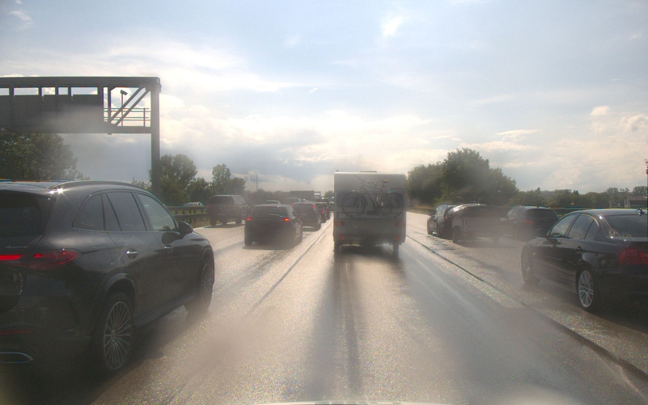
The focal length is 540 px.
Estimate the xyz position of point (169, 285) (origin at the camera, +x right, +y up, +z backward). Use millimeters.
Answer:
(-1729, -892, -5896)

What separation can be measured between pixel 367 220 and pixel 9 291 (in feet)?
41.5

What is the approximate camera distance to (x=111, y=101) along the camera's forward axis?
30953mm

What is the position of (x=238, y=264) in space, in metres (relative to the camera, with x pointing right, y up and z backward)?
(-2.19, -1.50, -13.14)

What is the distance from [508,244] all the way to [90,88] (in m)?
24.1

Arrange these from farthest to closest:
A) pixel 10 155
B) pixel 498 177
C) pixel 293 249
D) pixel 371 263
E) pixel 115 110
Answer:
1. pixel 498 177
2. pixel 10 155
3. pixel 115 110
4. pixel 293 249
5. pixel 371 263

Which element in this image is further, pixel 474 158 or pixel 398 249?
pixel 474 158

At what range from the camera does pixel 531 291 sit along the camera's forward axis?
9.45 meters

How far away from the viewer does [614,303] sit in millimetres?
7140

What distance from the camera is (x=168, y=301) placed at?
601 centimetres

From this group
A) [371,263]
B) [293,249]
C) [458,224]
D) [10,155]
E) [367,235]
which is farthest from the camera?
[10,155]

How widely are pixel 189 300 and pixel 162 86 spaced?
2578 centimetres

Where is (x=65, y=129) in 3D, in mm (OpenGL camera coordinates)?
(-14580, 3689, -30105)

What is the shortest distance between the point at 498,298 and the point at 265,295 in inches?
150

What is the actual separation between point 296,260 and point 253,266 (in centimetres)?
194

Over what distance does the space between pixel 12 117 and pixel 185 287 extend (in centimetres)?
2897

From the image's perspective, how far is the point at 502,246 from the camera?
770 inches

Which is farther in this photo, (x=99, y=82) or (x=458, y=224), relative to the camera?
(x=99, y=82)

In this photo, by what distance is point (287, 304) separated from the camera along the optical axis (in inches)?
321

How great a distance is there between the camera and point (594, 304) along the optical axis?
7762mm

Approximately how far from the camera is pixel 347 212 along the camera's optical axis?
15.8 m

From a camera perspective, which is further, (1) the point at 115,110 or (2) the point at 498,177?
(2) the point at 498,177

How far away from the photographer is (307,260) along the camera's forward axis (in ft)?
47.5
